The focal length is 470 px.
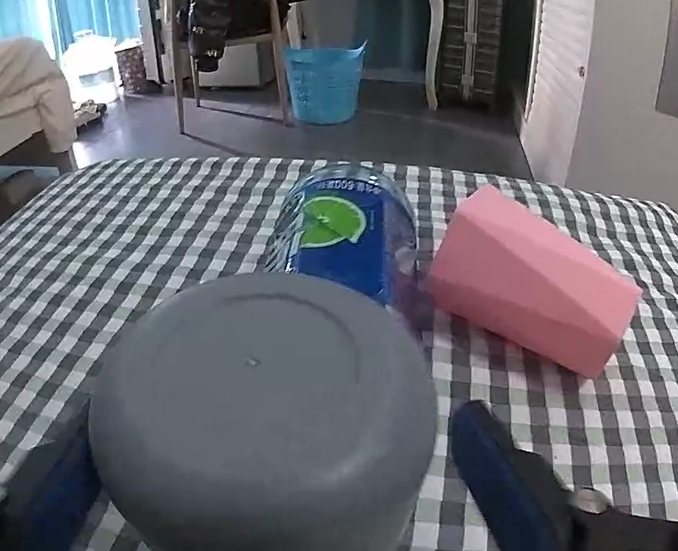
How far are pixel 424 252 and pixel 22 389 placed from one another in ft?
0.782

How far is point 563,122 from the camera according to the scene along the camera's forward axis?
115.5 centimetres

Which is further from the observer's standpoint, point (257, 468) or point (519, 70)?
point (519, 70)

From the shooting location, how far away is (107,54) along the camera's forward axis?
7.735ft

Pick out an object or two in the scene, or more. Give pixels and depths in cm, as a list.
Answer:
- worktop [667, 447]: 17.0 cm
- bottle [349, 235]: 18.5 cm
- pink box [531, 288]: 19.5 cm
- grey cup [266, 447]: 7.2 cm

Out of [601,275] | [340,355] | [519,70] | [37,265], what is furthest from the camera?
[519,70]

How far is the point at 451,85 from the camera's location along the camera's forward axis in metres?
2.087

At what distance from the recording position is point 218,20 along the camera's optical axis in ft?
4.761

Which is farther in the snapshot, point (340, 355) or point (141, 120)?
point (141, 120)

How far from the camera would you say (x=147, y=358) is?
3.33 inches

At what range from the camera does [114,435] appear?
0.240ft

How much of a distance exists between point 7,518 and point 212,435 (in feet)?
0.132

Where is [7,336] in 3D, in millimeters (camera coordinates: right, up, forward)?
(-186, -35, 215)

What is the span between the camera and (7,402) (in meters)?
0.181

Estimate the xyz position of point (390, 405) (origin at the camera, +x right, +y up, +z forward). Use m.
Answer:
(0.009, -0.023, 0.080)

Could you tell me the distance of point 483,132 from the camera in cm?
194.3

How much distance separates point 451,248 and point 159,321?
0.150 m

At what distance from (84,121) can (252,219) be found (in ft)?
7.391
